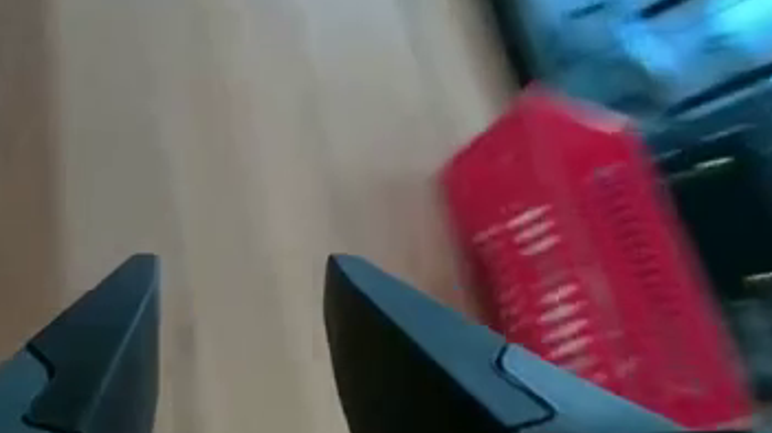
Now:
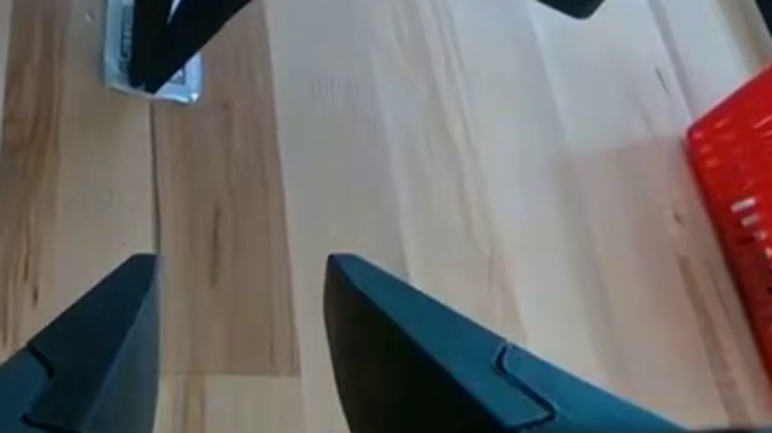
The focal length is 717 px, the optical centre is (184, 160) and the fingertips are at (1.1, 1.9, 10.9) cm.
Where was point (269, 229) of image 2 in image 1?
[48, 240]
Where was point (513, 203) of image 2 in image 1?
[290, 227]
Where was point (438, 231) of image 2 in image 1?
[221, 250]
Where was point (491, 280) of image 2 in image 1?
[269, 300]
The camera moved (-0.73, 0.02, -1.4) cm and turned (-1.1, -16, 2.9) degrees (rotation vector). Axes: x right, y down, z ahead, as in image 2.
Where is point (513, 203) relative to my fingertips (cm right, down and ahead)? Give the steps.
In image 1: (290, 227)
Lens distortion: small
Without the rotation = (290, 227) rotated by (1.1, 16, -2.9) degrees = (512, 207)
Disparity in y = 207 - 203 = 4 px, too small to triangulate
Depth by eye ≈ 26.2 cm
Right of the camera = (x - centre x) · depth / focal length = (513 - 184) · 26.2 / 717 = 12.0 cm
Down from the camera = (y - centre y) · depth / focal length = (203 - 160) · 26.2 / 717 = 1.6 cm
Offset = (right, down, depth) - fingertips = (12.0, 1.6, 26.2) - (1.1, 1.9, 10.9) = (10.9, -0.3, 15.3) cm
Is that point where the fingertips would close? no
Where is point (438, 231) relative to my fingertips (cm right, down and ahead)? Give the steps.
In image 1: (221, 250)
Lens distortion: small
Without the rotation = (221, 250) rotated by (1.1, 16, -2.9) degrees = (434, 233)
Disparity in x = 434 - 438 = -4 px, too small to triangulate
Depth by eye ≈ 24.4 cm
Right of the camera = (x - centre x) · depth / focal length = (438 - 184) · 24.4 / 717 = 8.6 cm
Down from the camera = (y - centre y) · depth / focal length = (231 - 160) · 24.4 / 717 = 2.4 cm
Offset = (right, down, depth) - fingertips = (8.6, 2.4, 24.4) - (1.1, 1.9, 10.9) = (7.5, 0.5, 13.5) cm
Is that point where the fingertips would close? no
